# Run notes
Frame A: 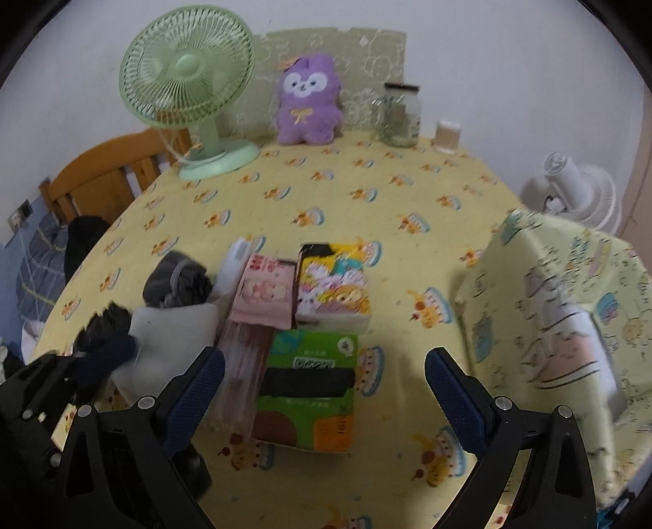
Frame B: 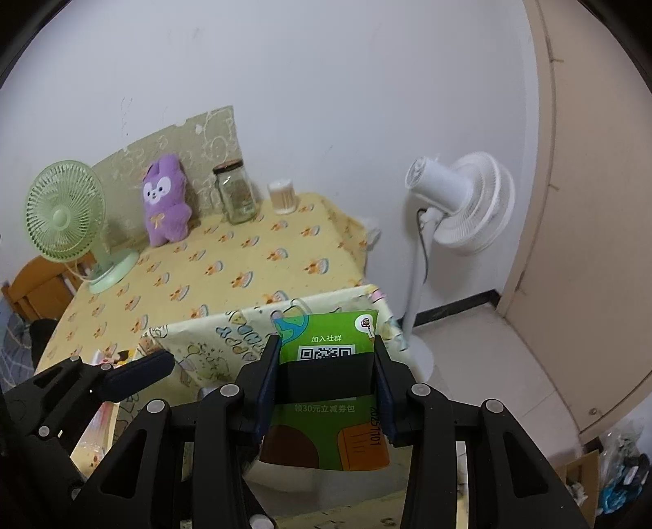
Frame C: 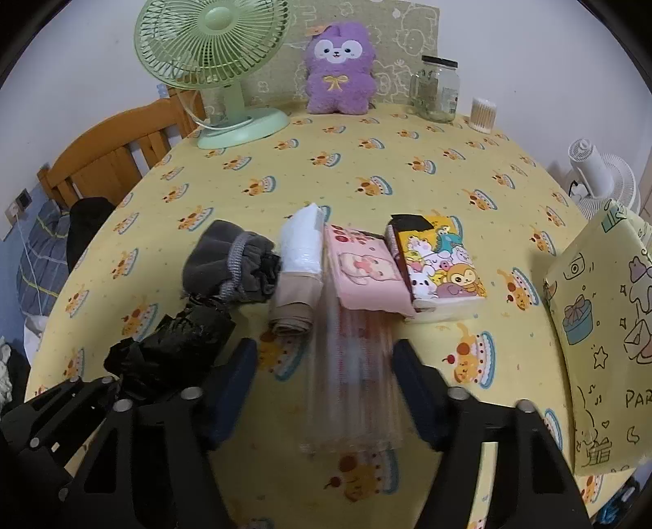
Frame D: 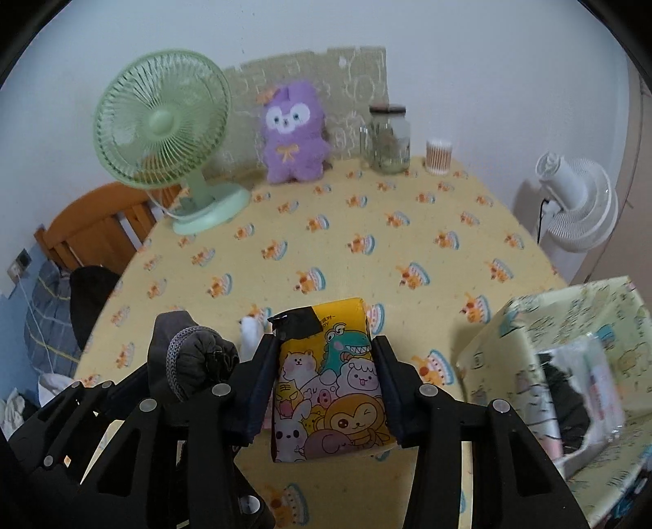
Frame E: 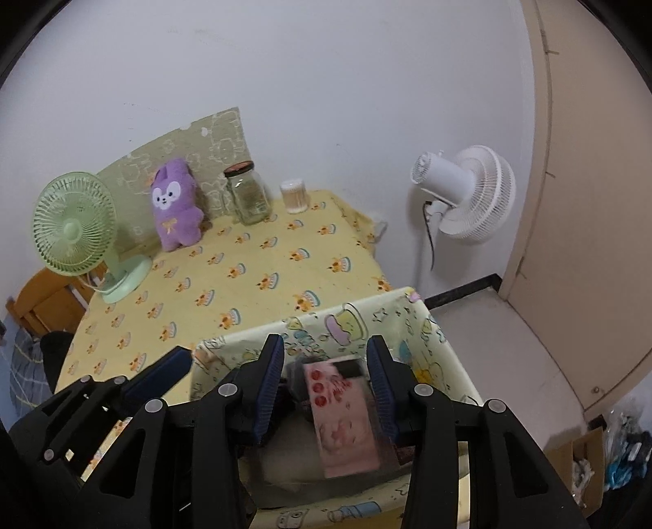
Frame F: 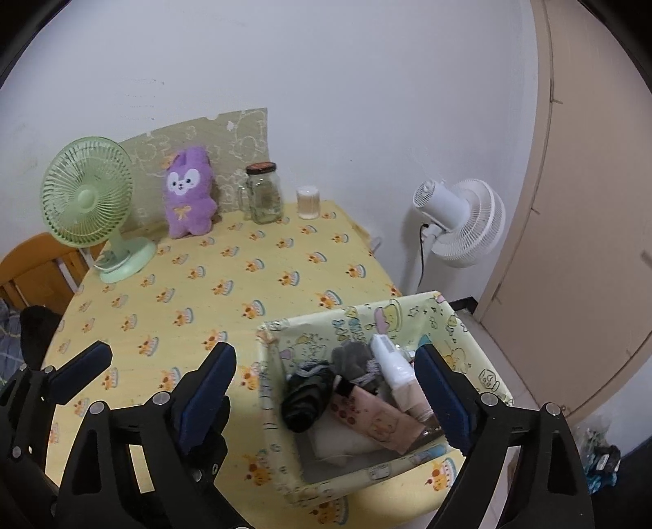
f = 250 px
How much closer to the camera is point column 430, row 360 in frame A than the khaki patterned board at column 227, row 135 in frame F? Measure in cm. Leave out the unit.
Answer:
44.8
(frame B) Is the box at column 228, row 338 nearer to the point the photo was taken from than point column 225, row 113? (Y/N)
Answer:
Y
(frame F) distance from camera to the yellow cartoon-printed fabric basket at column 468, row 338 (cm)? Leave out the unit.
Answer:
20.5
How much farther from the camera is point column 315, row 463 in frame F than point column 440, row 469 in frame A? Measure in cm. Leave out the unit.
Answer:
7.4
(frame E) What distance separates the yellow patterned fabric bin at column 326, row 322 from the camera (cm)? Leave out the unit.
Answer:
20.3
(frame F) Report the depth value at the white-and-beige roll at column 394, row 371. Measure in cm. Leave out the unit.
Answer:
20.7
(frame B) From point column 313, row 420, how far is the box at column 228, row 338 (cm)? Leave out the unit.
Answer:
11.7
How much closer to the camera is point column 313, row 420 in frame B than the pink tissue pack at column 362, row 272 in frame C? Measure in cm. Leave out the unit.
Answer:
5.2
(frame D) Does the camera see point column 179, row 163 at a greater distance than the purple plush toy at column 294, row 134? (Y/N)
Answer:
N
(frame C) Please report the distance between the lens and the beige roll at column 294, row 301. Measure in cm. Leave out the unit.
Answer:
13.9
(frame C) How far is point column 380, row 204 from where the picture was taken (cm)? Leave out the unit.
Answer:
22.1
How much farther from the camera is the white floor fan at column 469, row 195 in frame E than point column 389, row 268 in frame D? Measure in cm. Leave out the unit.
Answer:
26.3
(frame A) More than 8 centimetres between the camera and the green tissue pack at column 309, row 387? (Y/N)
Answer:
Y
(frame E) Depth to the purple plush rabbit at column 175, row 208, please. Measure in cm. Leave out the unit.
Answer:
51.0
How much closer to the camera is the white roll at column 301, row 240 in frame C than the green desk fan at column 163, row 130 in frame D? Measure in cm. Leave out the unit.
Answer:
8.5
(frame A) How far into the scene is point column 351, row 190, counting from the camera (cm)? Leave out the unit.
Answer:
33.1
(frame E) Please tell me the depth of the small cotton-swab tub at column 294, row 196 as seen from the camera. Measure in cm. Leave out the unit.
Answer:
55.8
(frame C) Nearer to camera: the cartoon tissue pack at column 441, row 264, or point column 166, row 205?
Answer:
cartoon tissue pack at column 441, row 264
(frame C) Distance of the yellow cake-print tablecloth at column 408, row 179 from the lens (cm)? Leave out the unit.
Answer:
25.2
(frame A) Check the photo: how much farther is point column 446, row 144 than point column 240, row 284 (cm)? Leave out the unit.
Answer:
27.9
